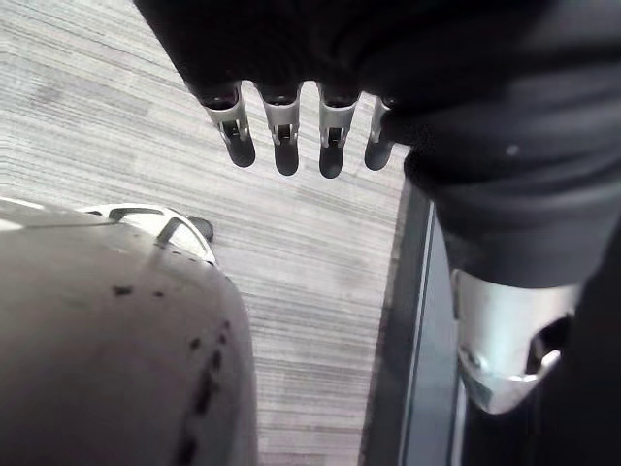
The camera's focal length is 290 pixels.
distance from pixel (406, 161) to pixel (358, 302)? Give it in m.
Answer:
0.607 m
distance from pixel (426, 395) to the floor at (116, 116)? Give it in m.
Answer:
0.767 m
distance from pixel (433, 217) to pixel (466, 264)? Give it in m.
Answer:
0.562 m
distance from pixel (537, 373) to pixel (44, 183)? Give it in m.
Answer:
0.672 m
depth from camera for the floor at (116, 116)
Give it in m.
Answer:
0.531 m
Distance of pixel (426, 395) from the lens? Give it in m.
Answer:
0.568 m
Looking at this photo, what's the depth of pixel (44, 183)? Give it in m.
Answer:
0.490 m
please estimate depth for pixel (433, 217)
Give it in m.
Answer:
0.606 m
